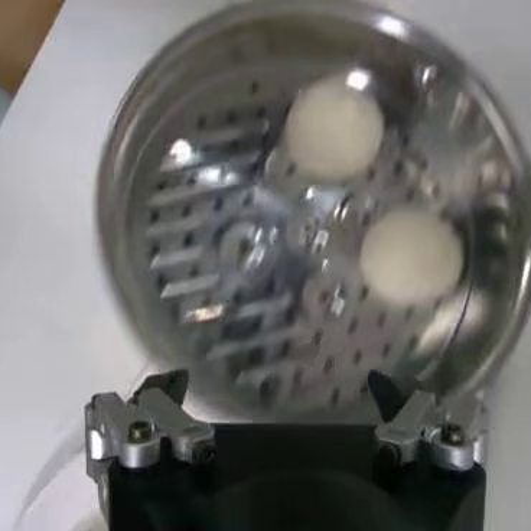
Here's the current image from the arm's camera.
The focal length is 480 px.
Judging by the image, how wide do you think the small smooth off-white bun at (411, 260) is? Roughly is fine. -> Approx. 7 centimeters.
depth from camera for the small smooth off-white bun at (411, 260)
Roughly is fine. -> Approx. 33 centimeters.
